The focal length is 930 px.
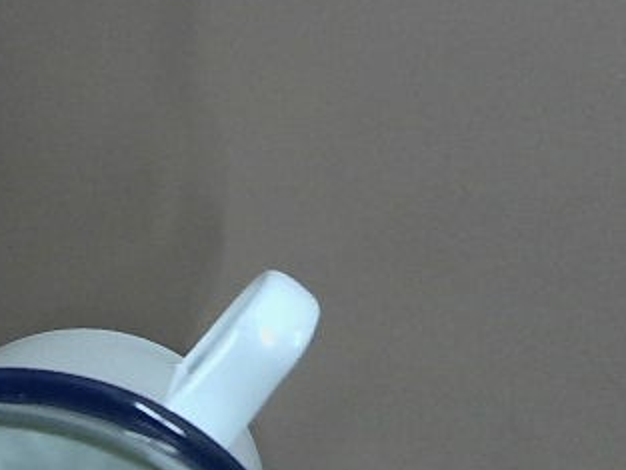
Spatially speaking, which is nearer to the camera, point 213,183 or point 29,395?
point 29,395

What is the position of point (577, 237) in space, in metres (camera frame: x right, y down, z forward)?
(0.074, 0.001, 0.265)

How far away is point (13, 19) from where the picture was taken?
25.4 cm

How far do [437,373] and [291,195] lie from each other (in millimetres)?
65

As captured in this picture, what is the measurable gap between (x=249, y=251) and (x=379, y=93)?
57 millimetres

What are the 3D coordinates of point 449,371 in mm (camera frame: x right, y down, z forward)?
(38, 38, 263)

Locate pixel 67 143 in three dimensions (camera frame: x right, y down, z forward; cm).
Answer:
(-6.9, -2.6, 25.5)

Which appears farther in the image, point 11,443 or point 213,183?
point 213,183

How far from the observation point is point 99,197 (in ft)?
0.84

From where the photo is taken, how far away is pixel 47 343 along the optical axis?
24.8 centimetres

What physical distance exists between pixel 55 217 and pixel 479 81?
4.90 inches

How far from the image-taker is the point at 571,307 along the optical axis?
0.870ft

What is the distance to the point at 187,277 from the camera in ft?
0.84

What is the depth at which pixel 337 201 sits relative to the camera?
0.26 metres

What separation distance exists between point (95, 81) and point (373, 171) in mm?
82

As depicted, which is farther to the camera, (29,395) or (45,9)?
(45,9)

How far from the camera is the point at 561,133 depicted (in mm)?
265

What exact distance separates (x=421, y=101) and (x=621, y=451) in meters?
0.11

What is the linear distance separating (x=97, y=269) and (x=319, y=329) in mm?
64

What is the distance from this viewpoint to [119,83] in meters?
0.26

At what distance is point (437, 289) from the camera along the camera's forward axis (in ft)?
0.86
